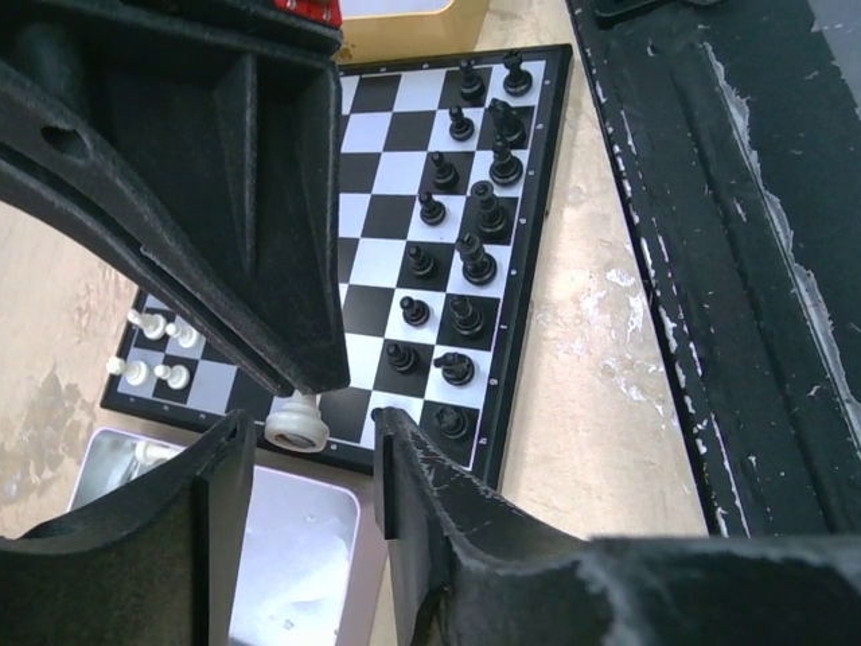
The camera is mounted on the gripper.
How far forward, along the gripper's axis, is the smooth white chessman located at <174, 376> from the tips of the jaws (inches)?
Estimated 6.2 inches.

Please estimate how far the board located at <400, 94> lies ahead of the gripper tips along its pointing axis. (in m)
That'd be 0.302 meters.

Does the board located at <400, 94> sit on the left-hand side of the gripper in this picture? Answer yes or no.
No

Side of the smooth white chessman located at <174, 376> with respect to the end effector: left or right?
My answer: left.

